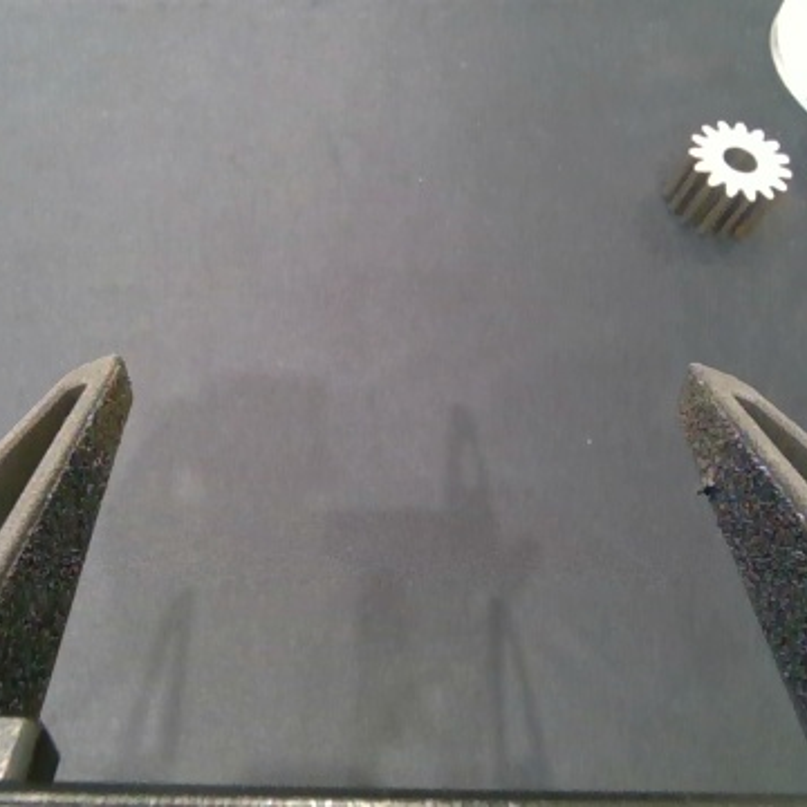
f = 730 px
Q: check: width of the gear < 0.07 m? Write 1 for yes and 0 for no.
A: 1
